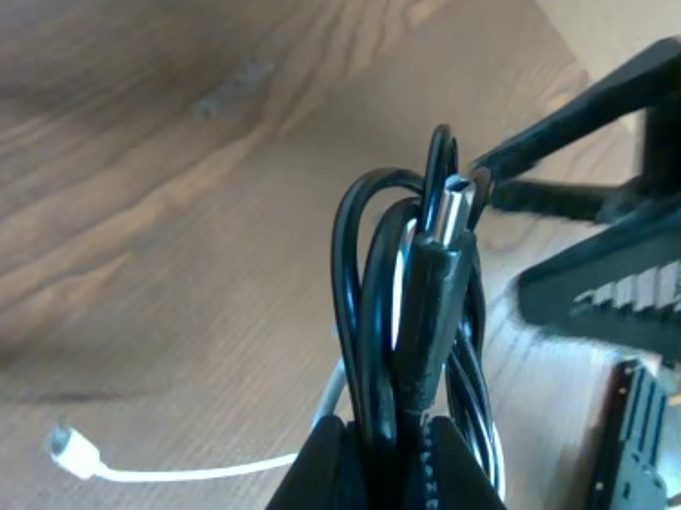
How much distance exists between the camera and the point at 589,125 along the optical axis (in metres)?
0.182

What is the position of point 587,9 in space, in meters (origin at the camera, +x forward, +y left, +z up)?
(0.725, -0.319, 0.317)

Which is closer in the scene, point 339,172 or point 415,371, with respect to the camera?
point 415,371

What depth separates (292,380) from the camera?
0.364 metres

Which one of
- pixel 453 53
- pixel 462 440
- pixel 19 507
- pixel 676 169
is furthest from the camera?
pixel 453 53

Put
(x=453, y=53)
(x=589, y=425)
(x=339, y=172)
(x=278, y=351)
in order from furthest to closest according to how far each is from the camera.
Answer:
(x=453, y=53) > (x=589, y=425) > (x=339, y=172) > (x=278, y=351)

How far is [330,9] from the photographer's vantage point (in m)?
0.500

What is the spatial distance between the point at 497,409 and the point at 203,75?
0.329 m

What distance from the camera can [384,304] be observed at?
0.323 ft

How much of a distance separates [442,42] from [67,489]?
50.0 centimetres

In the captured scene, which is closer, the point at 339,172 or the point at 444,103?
the point at 339,172

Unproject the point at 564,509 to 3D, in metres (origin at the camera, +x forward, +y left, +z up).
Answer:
(0.465, -0.181, -0.206)

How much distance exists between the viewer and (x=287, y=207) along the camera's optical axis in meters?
0.405

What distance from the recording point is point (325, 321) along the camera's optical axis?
0.392 m

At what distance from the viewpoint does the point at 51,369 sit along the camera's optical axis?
0.292 meters

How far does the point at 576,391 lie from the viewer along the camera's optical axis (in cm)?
52.7

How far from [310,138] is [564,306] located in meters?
0.326

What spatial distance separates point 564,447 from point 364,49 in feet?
1.260

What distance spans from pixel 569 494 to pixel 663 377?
0.195 meters

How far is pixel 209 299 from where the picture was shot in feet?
1.149

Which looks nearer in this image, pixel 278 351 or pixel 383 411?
pixel 383 411

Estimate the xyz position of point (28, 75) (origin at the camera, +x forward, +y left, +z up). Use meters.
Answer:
(0.333, 0.170, 0.099)

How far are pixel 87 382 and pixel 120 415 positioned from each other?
0.074ft
